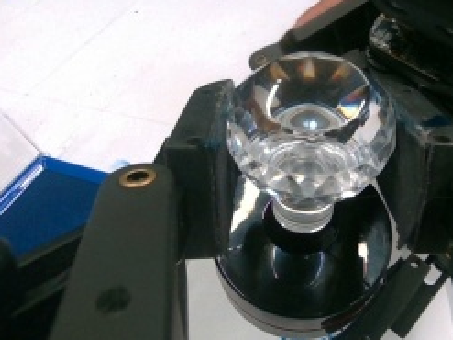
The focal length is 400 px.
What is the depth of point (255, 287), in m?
0.097
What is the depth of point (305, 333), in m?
0.102
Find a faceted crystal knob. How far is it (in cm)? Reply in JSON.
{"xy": [310, 111], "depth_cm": 8.0}
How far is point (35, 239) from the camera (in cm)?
21.6
